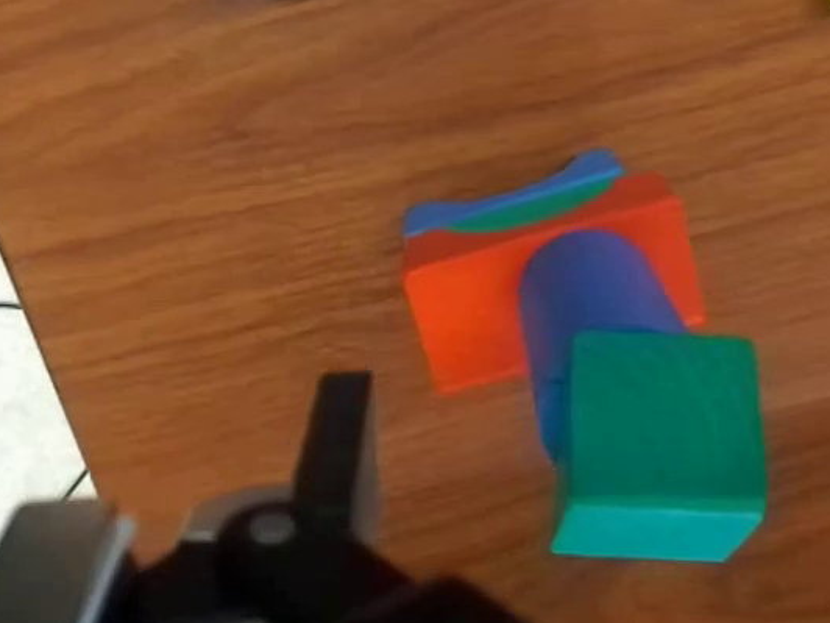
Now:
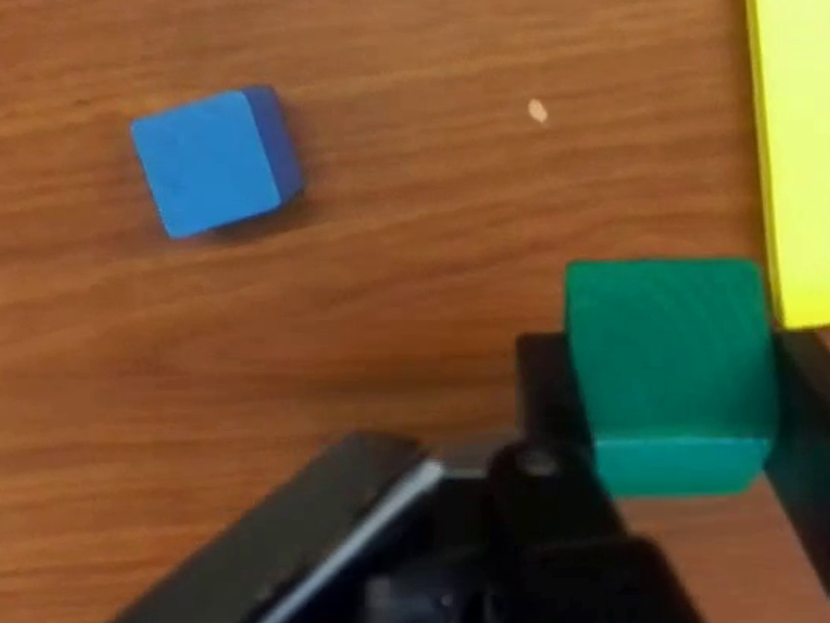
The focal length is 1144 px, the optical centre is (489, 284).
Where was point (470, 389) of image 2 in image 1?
[546, 112]
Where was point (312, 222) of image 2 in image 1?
out of view
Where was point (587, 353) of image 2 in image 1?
moved
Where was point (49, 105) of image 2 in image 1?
out of view
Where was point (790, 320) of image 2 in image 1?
out of view
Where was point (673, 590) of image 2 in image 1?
on the gripper
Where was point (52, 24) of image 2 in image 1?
out of view
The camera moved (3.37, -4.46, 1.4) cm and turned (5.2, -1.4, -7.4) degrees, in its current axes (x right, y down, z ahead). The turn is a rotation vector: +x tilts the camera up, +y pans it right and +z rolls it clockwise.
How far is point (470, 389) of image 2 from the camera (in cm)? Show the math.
Match in image 1: (546, 112)
Lens distortion: small
Corrected for the turn = (546, 112) rotated by (-5.2, 1.4, 7.4) degrees = (588, 227)
Disparity in y = 227 - 389 = -162 px
Pixels from centre = 227 - 284 = -57 px
Depth = (focal length * move down - pixels from centre * move ahead) / disparity = (1144 * (-4.46) - (-57) * 1.4) / (-162) = (-5102.24 - (-79.8)) / (-162) = -5022.44 / (-162) = 31.0 cm
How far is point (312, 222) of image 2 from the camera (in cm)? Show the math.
Match in image 1: out of view, so can't triangulate
Estimated depth ~ 30.6 cm
